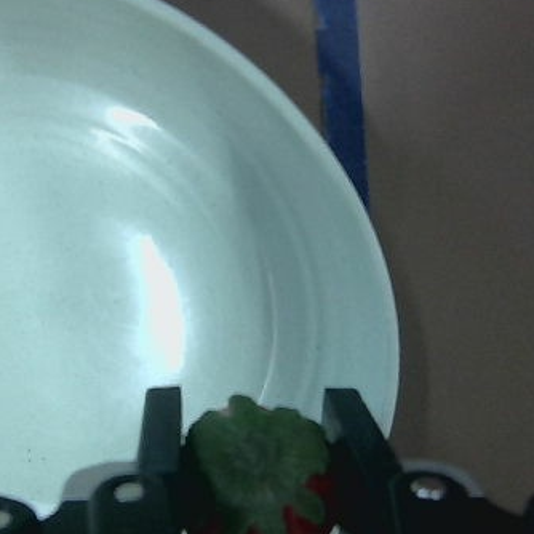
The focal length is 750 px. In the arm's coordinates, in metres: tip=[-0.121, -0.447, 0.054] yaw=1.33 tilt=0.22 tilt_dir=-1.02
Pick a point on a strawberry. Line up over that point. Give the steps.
Strawberry: at (258, 506)
Where the gripper would land: (256, 435)
Error right in the picture ≈ 0.003 m
Error up in the picture ≈ 0.004 m
Picture right, in the arm's axes = (cos(yaw), sin(yaw)) = (cos(1.33), sin(1.33)) = (0.238, 0.971)
Picture up, in the arm's axes = (-sin(yaw), cos(yaw)) = (-0.971, 0.238)
Move = error right × picture right + error up × picture up = 0.003 × (0.238, 0.971) + 0.004 × (-0.971, 0.238) = (-0.003, 0.004) m
Goal = tip + move = (-0.121, -0.447) + (-0.003, 0.004) = (-0.124, -0.443) m
Length of the move = √((-0.003)² + 0.004²) = 0.005 m
Lined up before moving (within 0.02 m)? 0.005 < 0.02, so yes
